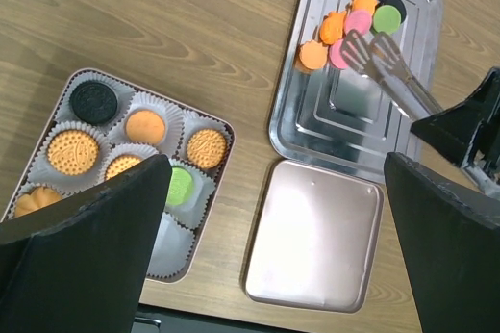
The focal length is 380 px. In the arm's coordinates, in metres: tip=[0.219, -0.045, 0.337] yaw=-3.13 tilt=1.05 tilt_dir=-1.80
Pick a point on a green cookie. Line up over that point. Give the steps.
Green cookie: at (182, 181)
Spot straight below the gripper: (171, 163)
Offset right in the picture ≈ 0.011 m
Offset up in the picture ≈ -0.021 m
Picture right, in the arm's axes = (cos(yaw), sin(yaw)) = (cos(-3.13), sin(-3.13)) = (-1.000, -0.012)
Picture up, in the arm's axes = (-sin(yaw), cos(yaw)) = (0.012, -1.000)
Move = offset right × picture right + offset up × picture up = 0.011 × (-1.000, -0.012) + (-0.021) × (0.012, -1.000) = (-0.011, 0.021) m
Target = tip + move = (0.219, -0.045) + (-0.011, 0.021) = (0.208, -0.024) m
Length of the move = √((-0.011)² + 0.021²) = 0.024 m
Already lined up (within 0.02 m)? 0.024 ≥ 0.02, so no
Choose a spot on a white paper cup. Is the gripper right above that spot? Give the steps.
White paper cup: at (124, 90)
Spot straight below the gripper: (171, 163)
Offset right in the picture ≈ -0.057 m
Offset up in the picture ≈ 0.081 m
Picture right, in the arm's axes = (cos(yaw), sin(yaw)) = (cos(-3.13), sin(-3.13)) = (-1.000, -0.012)
Picture up, in the arm's axes = (-sin(yaw), cos(yaw)) = (0.012, -1.000)
Move = offset right × picture right + offset up × picture up = -0.057 × (-1.000, -0.012) + 0.081 × (0.012, -1.000) = (0.058, -0.080) m
Target = tip + move = (0.219, -0.045) + (0.058, -0.080) = (0.277, -0.125) m
Length of the move = √(0.058² + (-0.080)²) = 0.099 m
Lined up (within 0.02 m)? 0.099 ≥ 0.02, so no
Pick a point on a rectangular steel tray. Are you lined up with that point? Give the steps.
Rectangular steel tray: at (333, 119)
Spot straight below the gripper: (171, 163)
Offset right in the picture ≈ 0.226 m
Offset up in the picture ≈ 0.061 m
Picture right, in the arm's axes = (cos(yaw), sin(yaw)) = (cos(-3.13), sin(-3.13)) = (-1.000, -0.012)
Picture up, in the arm's axes = (-sin(yaw), cos(yaw)) = (0.012, -1.000)
Move = offset right × picture right + offset up × picture up = 0.226 × (-1.000, -0.012) + 0.061 × (0.012, -1.000) = (-0.225, -0.064) m
Target = tip + move = (0.219, -0.045) + (-0.225, -0.064) = (-0.006, -0.109) m
Length of the move = √((-0.225)² + (-0.064)²) = 0.234 m
Lined up (within 0.02 m)? 0.234 ≥ 0.02, so no
